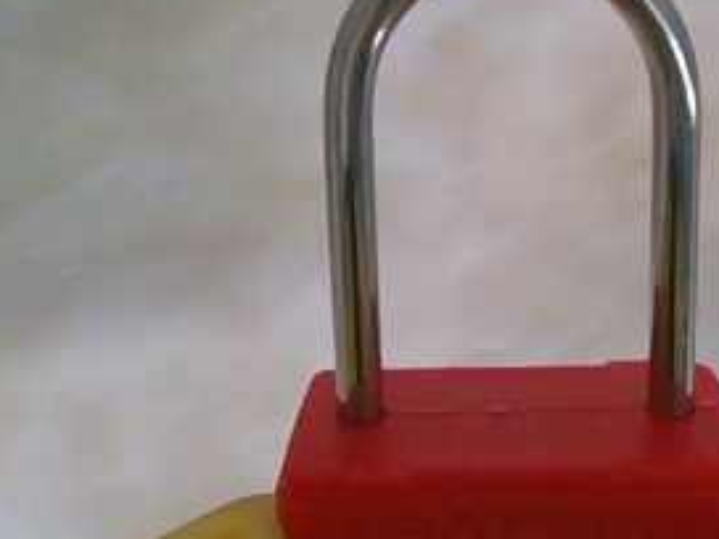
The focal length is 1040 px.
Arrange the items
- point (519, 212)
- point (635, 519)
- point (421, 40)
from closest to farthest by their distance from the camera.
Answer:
point (635, 519) → point (421, 40) → point (519, 212)

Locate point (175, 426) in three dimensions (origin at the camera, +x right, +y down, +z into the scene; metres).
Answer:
(-0.026, 0.022, 0.157)

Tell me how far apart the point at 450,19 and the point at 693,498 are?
0.117m

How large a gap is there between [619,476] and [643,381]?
0.054 feet

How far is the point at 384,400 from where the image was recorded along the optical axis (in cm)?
9.4

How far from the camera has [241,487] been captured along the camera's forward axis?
167 mm

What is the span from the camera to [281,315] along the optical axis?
166mm

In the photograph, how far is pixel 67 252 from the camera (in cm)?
14.2

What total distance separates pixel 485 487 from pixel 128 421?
8.3 centimetres

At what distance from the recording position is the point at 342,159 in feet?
0.284

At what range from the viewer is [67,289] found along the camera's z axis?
0.469 feet

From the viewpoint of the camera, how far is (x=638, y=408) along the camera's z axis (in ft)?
0.295

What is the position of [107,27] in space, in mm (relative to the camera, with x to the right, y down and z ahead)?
(-33, -32, 140)

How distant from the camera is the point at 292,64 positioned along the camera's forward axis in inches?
6.27

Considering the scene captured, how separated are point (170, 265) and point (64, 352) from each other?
0.018 meters

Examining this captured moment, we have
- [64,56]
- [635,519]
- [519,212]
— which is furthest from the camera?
[519,212]

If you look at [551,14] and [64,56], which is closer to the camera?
[64,56]

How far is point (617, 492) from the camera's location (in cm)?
8.0

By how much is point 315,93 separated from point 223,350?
0.136 feet

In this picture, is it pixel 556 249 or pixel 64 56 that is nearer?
pixel 64 56

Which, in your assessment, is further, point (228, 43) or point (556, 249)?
point (556, 249)

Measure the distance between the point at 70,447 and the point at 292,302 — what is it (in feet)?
0.127

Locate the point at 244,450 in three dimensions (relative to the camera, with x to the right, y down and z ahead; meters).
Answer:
(-0.017, 0.027, 0.166)
